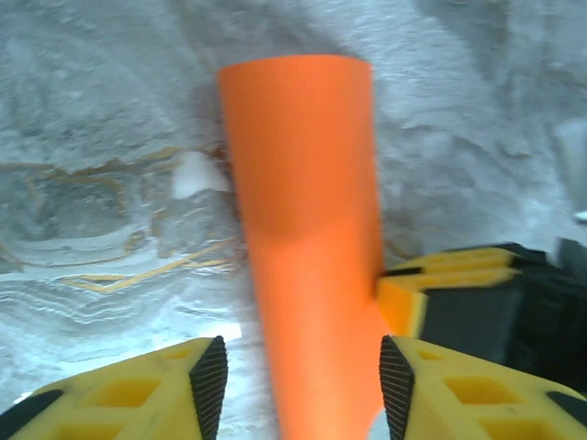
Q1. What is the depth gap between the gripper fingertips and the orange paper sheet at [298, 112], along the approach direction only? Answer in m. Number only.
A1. 0.063

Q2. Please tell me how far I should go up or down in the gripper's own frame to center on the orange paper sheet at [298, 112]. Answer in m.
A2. up 0.051

